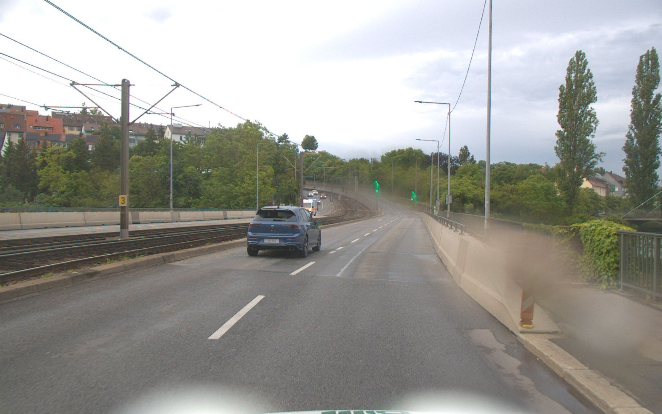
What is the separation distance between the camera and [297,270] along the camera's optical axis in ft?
42.0

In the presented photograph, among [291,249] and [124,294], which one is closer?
[124,294]

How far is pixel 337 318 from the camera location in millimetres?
7603

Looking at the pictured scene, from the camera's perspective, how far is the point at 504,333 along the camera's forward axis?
22.3 feet

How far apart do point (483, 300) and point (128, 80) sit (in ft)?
54.9

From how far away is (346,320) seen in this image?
7.40 metres

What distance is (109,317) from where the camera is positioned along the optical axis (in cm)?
721

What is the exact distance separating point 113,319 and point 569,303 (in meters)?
6.50

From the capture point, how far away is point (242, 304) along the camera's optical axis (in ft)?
28.0

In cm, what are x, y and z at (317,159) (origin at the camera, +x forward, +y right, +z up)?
(5201, -177, 391)

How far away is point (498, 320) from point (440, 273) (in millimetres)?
5407

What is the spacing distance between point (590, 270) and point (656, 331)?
4.85 meters

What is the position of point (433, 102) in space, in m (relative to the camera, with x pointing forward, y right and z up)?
(51.66, 9.05, 8.96)

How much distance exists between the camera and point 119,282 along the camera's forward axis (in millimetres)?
10233

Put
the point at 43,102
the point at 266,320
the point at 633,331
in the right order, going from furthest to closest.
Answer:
the point at 43,102 > the point at 266,320 > the point at 633,331

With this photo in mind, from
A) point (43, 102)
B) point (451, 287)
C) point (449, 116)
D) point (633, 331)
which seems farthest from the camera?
point (449, 116)

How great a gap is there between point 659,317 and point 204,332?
5.83 meters

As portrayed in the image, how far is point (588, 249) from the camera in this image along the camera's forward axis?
38.1ft

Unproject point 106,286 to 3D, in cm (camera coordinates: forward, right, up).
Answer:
(981, -406, -138)

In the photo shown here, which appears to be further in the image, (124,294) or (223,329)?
(124,294)

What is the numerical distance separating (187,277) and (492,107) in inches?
623

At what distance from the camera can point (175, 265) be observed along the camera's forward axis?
13.2 meters
